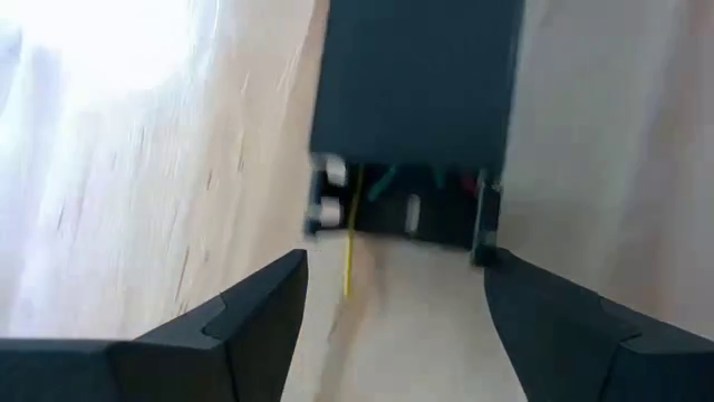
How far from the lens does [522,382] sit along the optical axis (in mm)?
86

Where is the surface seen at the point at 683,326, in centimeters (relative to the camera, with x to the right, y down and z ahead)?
(11.0, 4.1, 12.1)

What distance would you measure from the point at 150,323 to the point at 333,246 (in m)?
0.102

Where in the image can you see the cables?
(380,187)

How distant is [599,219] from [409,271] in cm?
7.2

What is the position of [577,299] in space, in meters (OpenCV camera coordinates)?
(0.044, 0.019, 0.072)

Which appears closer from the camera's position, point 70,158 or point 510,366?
point 510,366

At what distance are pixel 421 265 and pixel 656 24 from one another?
0.121 m

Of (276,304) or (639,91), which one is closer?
(276,304)

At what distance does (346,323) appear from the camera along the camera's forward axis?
15.1 centimetres

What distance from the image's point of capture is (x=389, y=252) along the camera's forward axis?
5.81 inches

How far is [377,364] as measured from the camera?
0.147 metres

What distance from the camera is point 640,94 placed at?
127 millimetres

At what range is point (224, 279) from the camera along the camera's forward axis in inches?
6.52

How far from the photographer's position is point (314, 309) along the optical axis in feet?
0.508

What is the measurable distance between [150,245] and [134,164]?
0.042m

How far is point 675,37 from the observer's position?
0.125 metres

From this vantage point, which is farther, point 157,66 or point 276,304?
point 157,66
